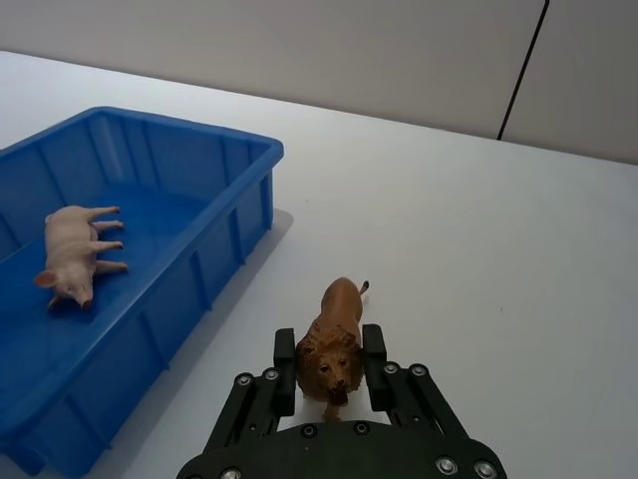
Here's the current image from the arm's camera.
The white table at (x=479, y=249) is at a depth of 32.1 centimeters.
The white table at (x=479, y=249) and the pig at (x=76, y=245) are 30.0 centimeters apart.
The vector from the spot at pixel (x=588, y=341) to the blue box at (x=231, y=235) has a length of 24.5 centimeters.
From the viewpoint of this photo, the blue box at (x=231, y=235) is 25.9 centimeters away.
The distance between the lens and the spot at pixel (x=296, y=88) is 52.6 centimeters.
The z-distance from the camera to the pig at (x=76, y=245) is 25.8 centimeters.
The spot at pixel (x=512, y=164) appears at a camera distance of 41.8 centimeters.
